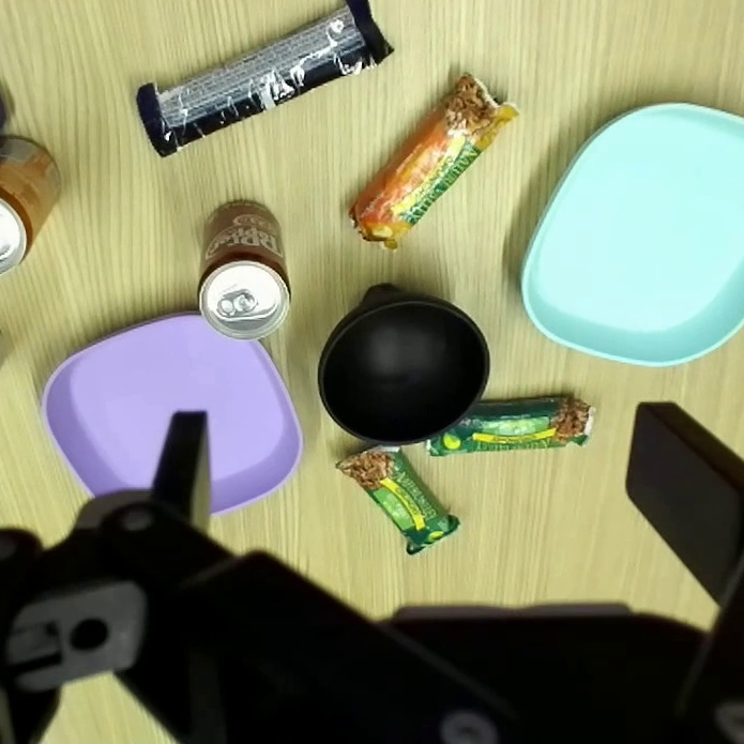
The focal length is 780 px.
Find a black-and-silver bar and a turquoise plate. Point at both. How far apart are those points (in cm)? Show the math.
Black-and-silver bar: at (267, 73), depth ≈ 48.4 cm
Turquoise plate: at (668, 237), depth ≈ 56.7 cm
Gap in the image plane ≈ 30.2 cm
Depth gap = 56.7 - 48.4 = 8.3 cm
Distance = sqrt(gap in the image plane^2 + depth gap^2) = sqrt(30.2^2 + 8.3^2) = 31.3 cm
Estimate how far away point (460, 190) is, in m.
0.543
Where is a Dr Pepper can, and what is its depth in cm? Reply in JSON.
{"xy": [244, 263], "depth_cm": 45.2}
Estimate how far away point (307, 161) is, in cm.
53.1
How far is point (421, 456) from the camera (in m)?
0.665
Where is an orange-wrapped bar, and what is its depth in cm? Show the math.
Location: (433, 162)
Opposite edges: (361, 235), (490, 94)
Apparent size = sqrt((490 - 361)^2 + (235 - 94)^2) = 191 px
Physical size ≈ 11.9 cm
Depth = focal length * physical size / apparent size = 780 * 11.9 / 191 = 48.6 cm
